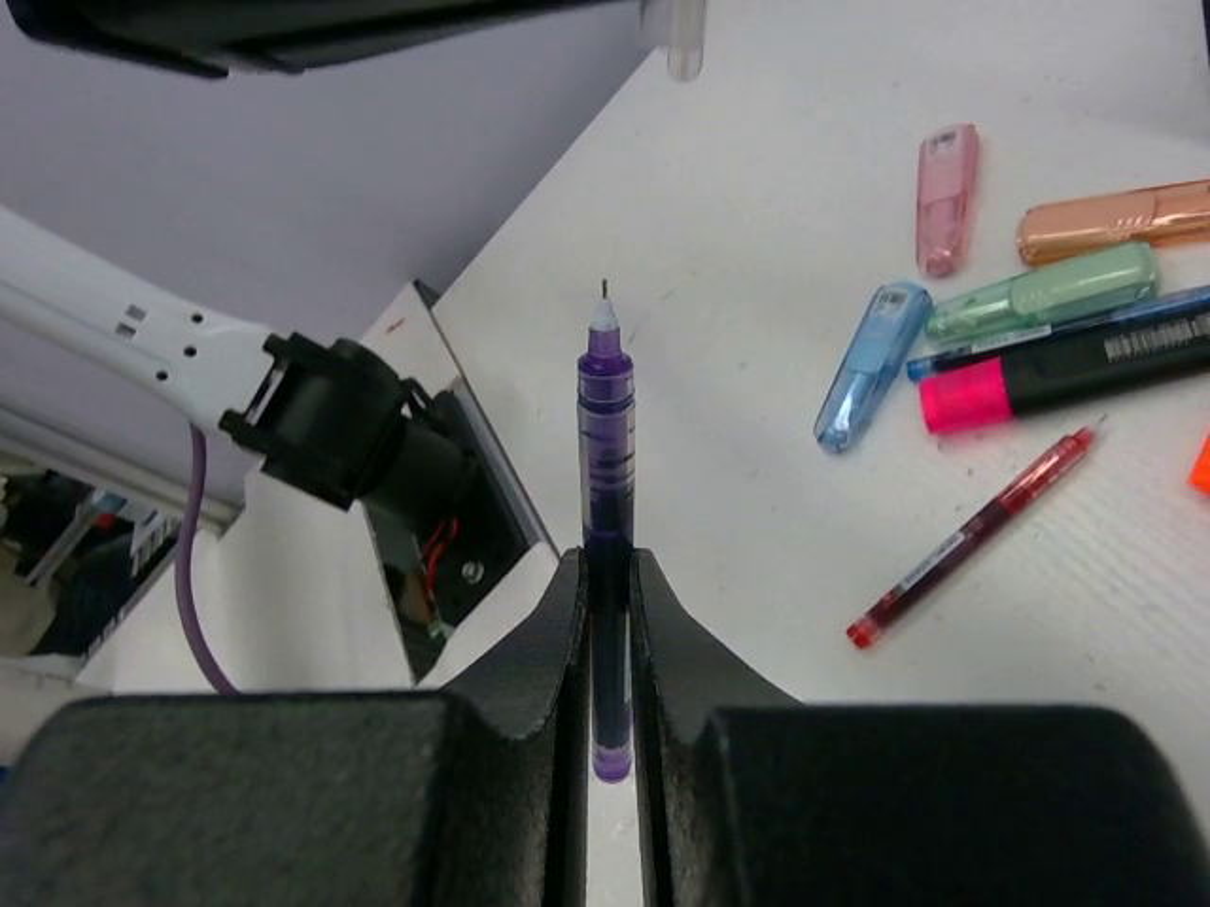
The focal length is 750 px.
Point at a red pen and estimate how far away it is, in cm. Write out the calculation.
Location: (1069, 452)
Endpoints: (852, 642), (1091, 430)
Span in the image = sqrt((1091 - 852)^2 + (642 - 430)^2) = 319 px
Physical span ≈ 11.6 cm
Depth = focal length * physical span / span in the image = 750 * 11.6 / 319 = 27.3 cm
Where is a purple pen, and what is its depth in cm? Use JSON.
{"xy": [607, 369], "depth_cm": 11.7}
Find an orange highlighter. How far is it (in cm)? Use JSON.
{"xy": [1161, 216], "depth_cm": 27.9}
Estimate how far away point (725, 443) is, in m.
0.382
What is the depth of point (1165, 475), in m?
0.249
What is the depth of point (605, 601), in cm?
13.9
